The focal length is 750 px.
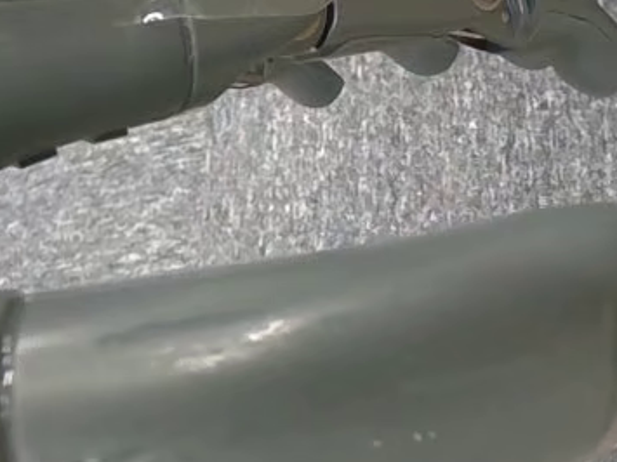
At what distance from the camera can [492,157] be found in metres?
0.729

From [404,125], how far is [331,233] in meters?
0.139

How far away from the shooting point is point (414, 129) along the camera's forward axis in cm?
78.9

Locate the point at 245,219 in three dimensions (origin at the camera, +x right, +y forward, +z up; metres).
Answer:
(-0.068, 0.887, 0.012)

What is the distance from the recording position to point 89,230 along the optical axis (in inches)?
40.64

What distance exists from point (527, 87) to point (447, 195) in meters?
0.133

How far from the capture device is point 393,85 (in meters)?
0.820

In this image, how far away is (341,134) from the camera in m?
0.842

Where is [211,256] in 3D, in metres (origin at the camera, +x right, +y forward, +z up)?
(-0.110, 0.902, -0.030)

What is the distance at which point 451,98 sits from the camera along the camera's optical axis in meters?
0.776

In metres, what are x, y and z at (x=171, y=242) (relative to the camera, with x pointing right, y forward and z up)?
(-0.162, 0.944, -0.015)

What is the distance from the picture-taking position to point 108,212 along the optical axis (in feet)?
3.354

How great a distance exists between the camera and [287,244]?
0.843m

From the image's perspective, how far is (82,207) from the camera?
1.053 meters
